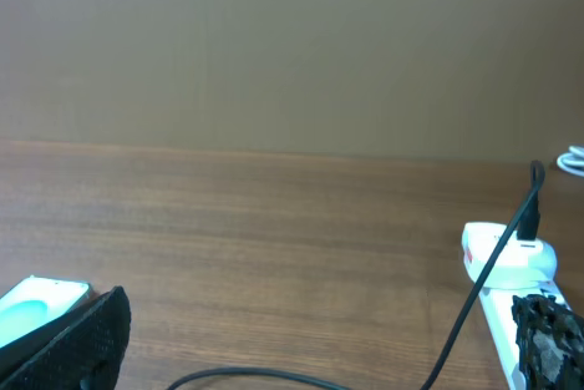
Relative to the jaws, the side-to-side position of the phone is 243 millimeters to the left.
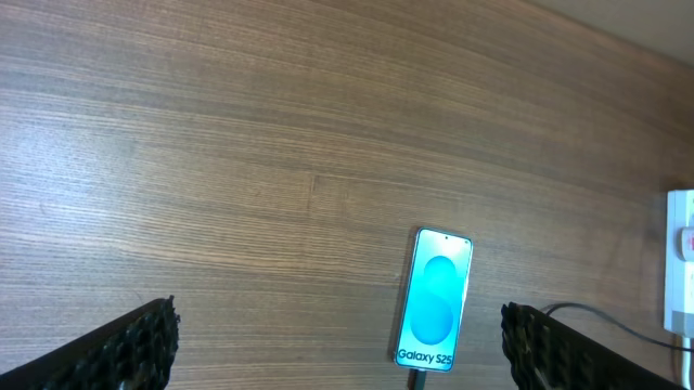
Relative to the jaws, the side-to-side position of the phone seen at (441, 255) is 105 millimeters to the right.
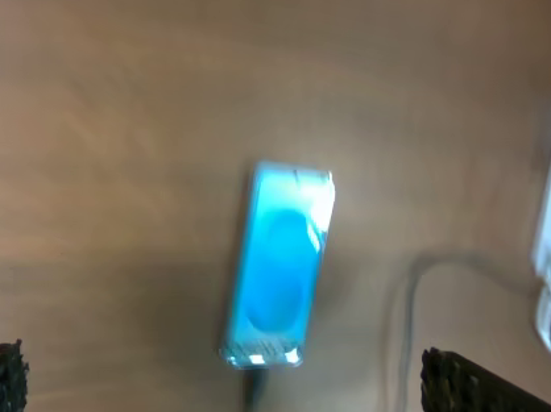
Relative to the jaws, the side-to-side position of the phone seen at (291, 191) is 42 millimeters to the right.
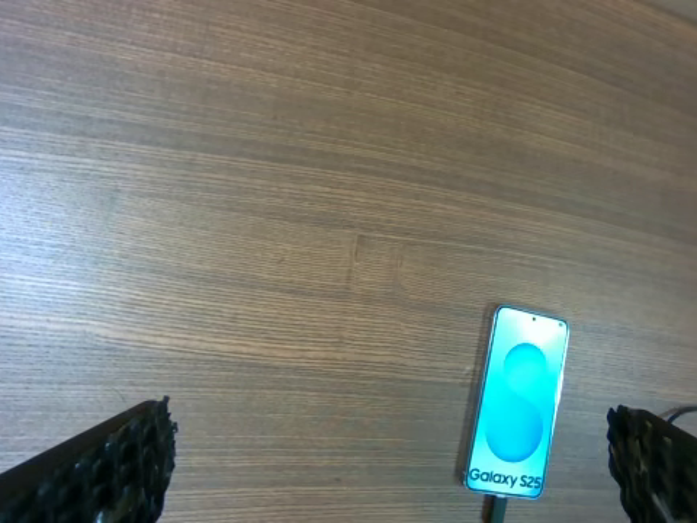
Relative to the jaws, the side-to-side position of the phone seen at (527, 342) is 105 millimeters to the right.
